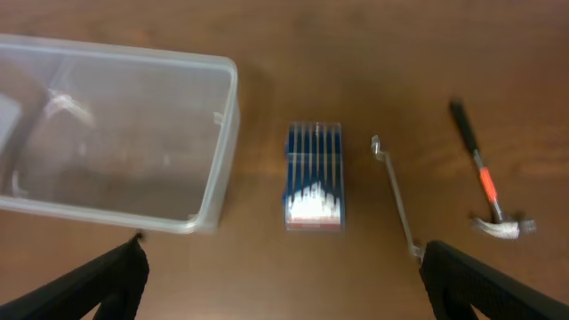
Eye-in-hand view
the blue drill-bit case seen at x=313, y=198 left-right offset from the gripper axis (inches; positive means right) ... 1.5
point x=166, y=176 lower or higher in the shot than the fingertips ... higher
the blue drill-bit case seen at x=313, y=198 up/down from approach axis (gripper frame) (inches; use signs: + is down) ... 4.8
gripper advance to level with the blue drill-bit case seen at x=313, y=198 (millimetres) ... 232
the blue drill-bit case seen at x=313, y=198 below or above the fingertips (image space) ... above
